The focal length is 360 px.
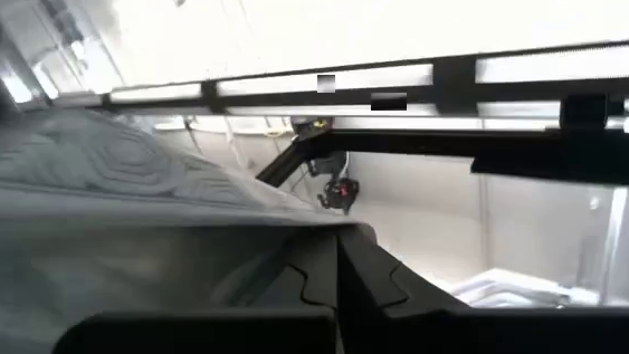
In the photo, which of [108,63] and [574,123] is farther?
[108,63]

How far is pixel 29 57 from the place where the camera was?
3642 mm

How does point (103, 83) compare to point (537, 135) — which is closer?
point (537, 135)

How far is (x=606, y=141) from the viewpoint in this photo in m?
0.464

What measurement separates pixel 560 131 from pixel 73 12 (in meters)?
4.000

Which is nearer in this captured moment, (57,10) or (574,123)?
(574,123)

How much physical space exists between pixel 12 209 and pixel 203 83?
6.155 ft

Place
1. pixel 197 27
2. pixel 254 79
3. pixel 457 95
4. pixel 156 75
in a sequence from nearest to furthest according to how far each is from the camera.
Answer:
pixel 457 95
pixel 254 79
pixel 197 27
pixel 156 75

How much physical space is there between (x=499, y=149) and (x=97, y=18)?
3.731m

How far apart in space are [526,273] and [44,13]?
4.600 metres

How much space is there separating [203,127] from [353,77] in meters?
2.247

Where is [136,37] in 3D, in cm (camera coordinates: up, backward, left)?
(120.4, -302.9, 153.3)

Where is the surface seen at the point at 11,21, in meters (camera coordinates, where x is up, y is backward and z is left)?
(1.567, -3.482, 3.056)

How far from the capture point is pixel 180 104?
2.000m

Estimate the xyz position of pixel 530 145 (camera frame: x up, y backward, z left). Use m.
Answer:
(0.043, -0.506, -0.297)

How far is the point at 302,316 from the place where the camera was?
0.116 feet

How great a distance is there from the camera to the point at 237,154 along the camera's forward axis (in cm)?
313.9

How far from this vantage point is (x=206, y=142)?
3.285 m

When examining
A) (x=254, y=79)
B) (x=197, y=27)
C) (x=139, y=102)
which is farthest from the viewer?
(x=197, y=27)

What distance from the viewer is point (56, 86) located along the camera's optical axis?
12.191 feet

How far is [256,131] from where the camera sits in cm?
290.3

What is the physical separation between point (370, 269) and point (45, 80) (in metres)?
4.722

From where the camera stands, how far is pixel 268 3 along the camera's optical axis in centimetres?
218.8
